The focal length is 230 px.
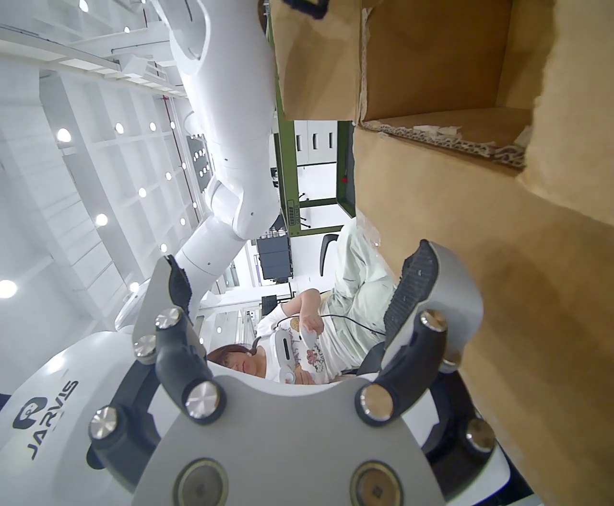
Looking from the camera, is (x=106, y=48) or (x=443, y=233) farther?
(x=106, y=48)

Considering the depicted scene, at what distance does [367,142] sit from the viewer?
0.659ft

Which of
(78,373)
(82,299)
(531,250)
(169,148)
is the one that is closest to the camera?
(531,250)

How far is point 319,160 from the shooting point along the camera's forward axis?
6.062 ft

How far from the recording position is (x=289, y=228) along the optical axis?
0.95 metres

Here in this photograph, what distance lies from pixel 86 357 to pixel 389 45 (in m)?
0.44

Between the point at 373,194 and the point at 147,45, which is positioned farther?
the point at 147,45

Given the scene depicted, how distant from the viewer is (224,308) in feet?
21.41

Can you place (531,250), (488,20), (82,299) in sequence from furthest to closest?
(82,299) > (488,20) > (531,250)

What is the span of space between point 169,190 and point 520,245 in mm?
7719

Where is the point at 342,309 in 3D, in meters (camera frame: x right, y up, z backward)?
(0.149, -0.227, -0.793)

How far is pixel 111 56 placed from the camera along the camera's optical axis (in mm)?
4400

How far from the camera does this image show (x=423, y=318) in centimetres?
7.3

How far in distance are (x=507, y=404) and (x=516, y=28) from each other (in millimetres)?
305

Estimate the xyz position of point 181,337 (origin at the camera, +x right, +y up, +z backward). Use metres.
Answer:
(-0.040, -0.031, -0.076)

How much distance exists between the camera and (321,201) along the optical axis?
123.3cm

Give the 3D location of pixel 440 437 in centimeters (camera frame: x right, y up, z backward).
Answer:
(4.4, -6.0, -6.5)

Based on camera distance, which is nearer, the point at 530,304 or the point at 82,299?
the point at 530,304

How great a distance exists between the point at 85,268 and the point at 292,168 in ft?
17.60

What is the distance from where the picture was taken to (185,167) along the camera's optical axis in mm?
7053

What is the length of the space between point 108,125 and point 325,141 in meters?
5.57

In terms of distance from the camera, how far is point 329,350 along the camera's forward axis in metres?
0.81

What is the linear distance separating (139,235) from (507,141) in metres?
6.65
